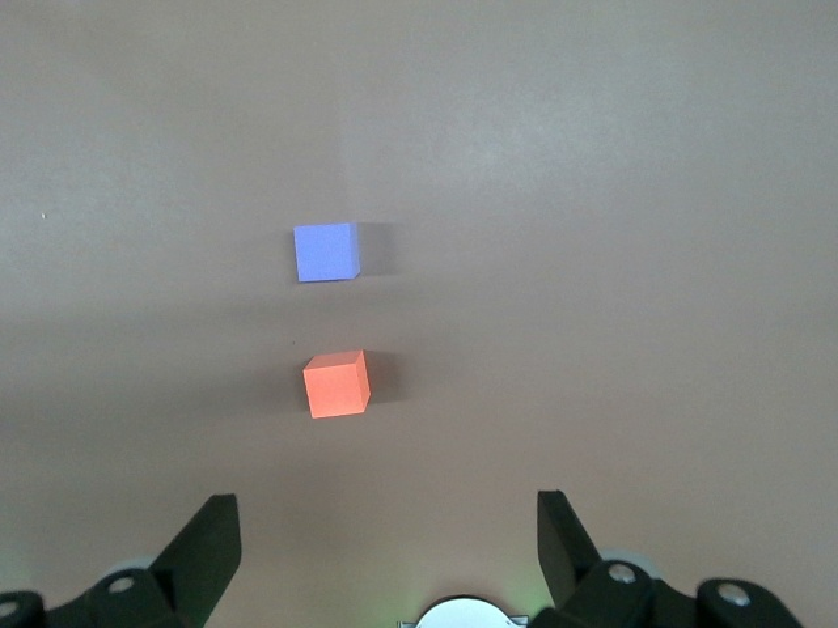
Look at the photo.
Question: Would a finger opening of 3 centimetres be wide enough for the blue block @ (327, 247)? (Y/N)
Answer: N

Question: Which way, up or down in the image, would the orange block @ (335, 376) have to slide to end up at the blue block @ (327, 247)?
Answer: up

